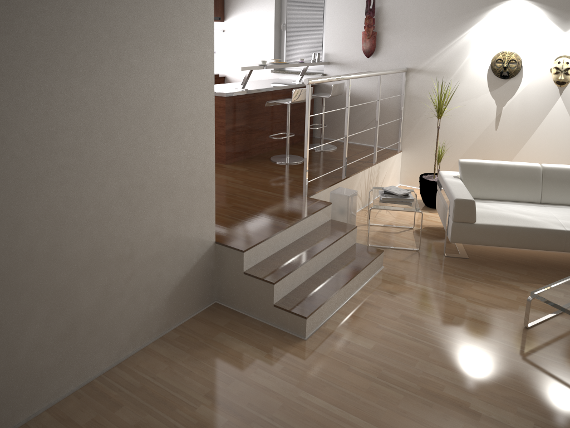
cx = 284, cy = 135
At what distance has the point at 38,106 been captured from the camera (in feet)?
7.21

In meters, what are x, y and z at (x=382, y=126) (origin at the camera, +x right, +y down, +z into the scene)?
(1.26, -0.13, 6.30)

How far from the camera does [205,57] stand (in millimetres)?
3040

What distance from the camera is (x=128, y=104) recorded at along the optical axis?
103 inches

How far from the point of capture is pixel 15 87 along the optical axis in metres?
2.10

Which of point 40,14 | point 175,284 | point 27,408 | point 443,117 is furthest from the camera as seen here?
point 443,117

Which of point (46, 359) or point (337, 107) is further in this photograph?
point (337, 107)

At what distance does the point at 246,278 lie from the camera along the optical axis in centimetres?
325

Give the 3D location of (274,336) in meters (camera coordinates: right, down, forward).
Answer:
(-0.07, 1.26, 3.06)

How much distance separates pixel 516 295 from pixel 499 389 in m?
1.15

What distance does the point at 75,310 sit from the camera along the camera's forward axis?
2505mm

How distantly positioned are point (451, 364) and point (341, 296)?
0.83 meters

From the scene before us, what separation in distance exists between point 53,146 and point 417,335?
7.96 ft

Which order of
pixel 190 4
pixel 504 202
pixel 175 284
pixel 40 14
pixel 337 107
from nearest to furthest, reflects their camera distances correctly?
1. pixel 40 14
2. pixel 190 4
3. pixel 175 284
4. pixel 504 202
5. pixel 337 107

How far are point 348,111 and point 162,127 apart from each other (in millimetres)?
2413

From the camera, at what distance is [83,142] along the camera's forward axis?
241cm

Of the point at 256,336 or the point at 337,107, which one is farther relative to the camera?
the point at 337,107

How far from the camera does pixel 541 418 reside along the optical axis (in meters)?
2.44

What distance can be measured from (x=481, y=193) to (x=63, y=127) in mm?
3689

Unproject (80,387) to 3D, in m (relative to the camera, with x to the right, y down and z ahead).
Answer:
(-1.08, 1.33, 2.58)

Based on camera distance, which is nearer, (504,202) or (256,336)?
(256,336)

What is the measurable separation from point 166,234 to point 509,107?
13.6 ft

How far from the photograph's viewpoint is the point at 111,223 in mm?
2615
